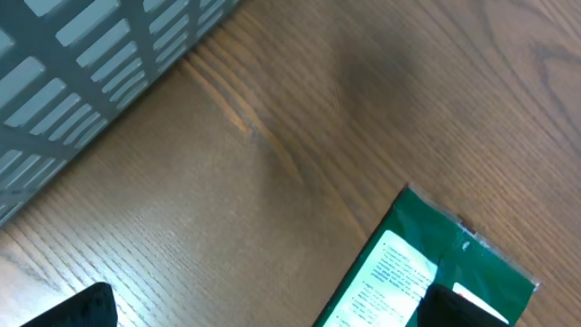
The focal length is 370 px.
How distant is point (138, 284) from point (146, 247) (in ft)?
0.09

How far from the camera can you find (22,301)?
0.25m

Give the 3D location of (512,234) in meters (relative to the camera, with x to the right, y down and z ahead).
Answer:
(0.196, 0.063, 0.338)

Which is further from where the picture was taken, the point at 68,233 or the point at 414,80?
the point at 414,80

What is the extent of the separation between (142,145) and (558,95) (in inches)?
15.10

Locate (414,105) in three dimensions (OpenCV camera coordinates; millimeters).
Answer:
(108, -51, 336)

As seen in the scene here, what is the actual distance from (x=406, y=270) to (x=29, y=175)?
27.1 cm

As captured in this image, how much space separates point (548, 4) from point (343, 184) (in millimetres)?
281

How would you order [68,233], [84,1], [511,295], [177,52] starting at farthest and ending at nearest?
1. [511,295]
2. [68,233]
3. [177,52]
4. [84,1]

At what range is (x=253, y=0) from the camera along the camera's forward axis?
1.045 feet

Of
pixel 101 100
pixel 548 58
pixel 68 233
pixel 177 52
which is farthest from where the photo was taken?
pixel 548 58

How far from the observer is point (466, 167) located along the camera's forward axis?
33.8 cm

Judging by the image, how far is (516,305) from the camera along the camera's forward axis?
1.040 feet

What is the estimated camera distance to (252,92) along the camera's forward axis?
30.7 centimetres

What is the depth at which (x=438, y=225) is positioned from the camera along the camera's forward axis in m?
0.32

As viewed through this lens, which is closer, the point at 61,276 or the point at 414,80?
the point at 61,276

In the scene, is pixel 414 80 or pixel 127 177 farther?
pixel 414 80

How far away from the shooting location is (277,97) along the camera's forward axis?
31.1cm

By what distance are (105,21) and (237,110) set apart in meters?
0.17

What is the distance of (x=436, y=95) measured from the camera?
343mm

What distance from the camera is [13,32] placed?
10.1 cm

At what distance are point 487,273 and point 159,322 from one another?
267mm

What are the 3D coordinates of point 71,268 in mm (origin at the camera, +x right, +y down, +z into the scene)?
(-162, 77, 260)
